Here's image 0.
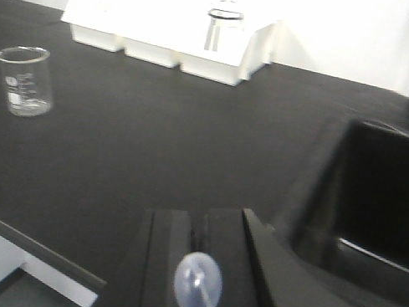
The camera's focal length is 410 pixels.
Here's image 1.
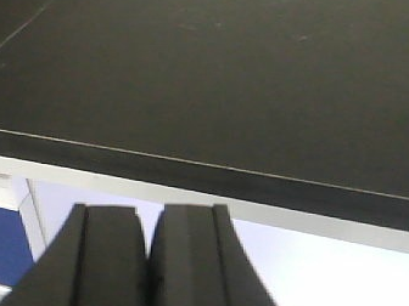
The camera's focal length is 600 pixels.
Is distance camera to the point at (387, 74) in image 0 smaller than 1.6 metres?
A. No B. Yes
B
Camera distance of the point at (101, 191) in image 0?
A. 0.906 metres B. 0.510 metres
B
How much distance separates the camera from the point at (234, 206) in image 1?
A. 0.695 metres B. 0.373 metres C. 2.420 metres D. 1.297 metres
B
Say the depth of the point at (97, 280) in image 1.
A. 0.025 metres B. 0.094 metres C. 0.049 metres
B
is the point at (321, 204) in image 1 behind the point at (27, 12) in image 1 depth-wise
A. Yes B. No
B
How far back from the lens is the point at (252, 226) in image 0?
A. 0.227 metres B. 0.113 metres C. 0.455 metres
B
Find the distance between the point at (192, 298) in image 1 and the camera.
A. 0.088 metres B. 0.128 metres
A
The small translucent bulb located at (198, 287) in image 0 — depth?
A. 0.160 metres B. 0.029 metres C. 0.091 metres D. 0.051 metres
C
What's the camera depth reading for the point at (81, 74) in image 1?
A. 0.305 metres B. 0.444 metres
B
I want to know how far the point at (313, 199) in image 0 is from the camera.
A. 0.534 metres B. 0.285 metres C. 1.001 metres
A
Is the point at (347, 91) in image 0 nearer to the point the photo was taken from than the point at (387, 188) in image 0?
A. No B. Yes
A
